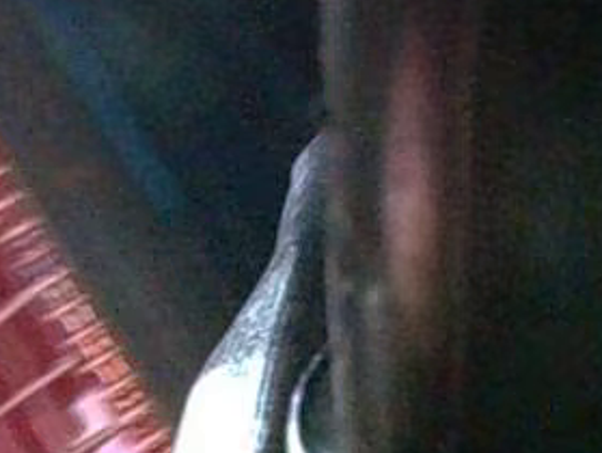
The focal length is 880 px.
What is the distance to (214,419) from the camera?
6.6 cm

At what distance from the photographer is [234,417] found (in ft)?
0.213

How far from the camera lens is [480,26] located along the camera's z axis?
0.133 feet

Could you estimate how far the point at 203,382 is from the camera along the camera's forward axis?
72 mm
